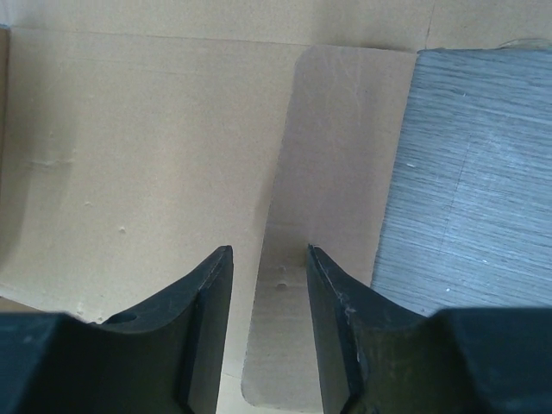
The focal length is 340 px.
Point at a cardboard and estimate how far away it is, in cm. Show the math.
Position in the image: (348, 103)
Opposite edges: (268, 216), (378, 238)
Size in pixels = √((378 - 268)² + (238 - 216)²) = 112 px
True size ≈ 5.6 cm
Depth = focal length × true size / size in pixels = 340 × 5.6 / 112 = 17.0 cm
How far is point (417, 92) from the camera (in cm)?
15.9
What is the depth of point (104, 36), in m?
0.201
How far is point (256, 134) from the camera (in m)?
0.187
